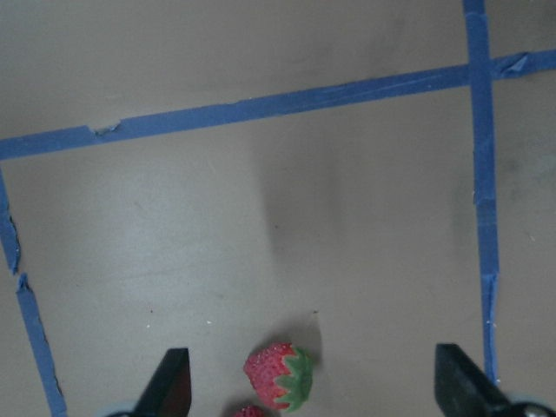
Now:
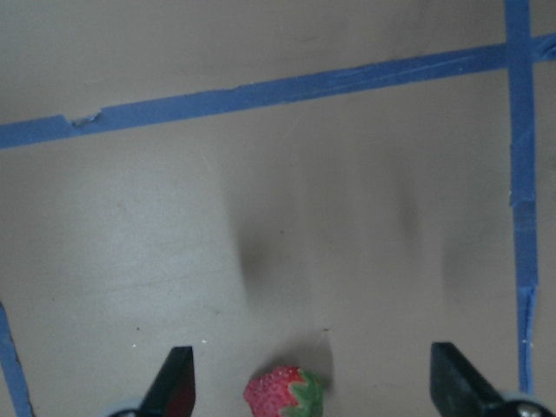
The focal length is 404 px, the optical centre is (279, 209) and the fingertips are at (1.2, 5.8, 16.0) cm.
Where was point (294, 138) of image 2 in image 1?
[287, 145]
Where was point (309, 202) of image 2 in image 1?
[300, 201]
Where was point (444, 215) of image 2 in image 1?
[417, 212]
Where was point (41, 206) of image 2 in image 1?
[67, 204]
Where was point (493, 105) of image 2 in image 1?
[458, 117]
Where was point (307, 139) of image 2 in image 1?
[297, 146]
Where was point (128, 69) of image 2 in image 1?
[143, 86]
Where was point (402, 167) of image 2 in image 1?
[380, 170]
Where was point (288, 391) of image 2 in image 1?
[282, 363]
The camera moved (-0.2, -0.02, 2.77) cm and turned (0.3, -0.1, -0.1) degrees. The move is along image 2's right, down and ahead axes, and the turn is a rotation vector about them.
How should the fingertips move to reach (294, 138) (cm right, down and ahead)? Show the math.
Same point in image 1: (287, 145)
Lens distortion: small
Without the rotation = (287, 145) rotated by (-0.3, 0.1, 0.1) degrees = (288, 147)
Shift in y = 147 - 138 = 9 px, too small to triangulate
Depth by eye ≈ 17.3 cm
Right of the camera = (x - centre x) · depth / focal length = (294 - 279) · 17.3 / 404 = 0.6 cm
Down from the camera = (y - centre y) · depth / focal length = (138 - 209) · 17.3 / 404 = -3.0 cm
From the fingertips = (right, down, depth) - fingertips = (0.6, -3.0, 17.3) - (1.2, 5.8, 16.0) = (-0.6, -8.8, 1.3) cm
Would closing now pinch that exact spot? no
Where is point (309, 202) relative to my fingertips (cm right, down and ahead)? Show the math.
Same point in image 1: (300, 201)
Lens distortion: small
Without the rotation = (300, 201) rotated by (-0.3, 0.1, 0.1) degrees = (301, 203)
Shift in x = 301 - 309 = -8 px, too small to triangulate
Depth by eye ≈ 17.8 cm
Right of the camera = (x - centre x) · depth / focal length = (309 - 279) · 17.8 / 404 = 1.3 cm
Down from the camera = (y - centre y) · depth / focal length = (202 - 209) · 17.8 / 404 = -0.3 cm
From the fingertips = (right, down, depth) - fingertips = (1.3, -0.3, 17.8) - (1.2, 5.8, 16.0) = (0.1, -6.1, 1.8) cm
Would closing now pinch that exact spot? no
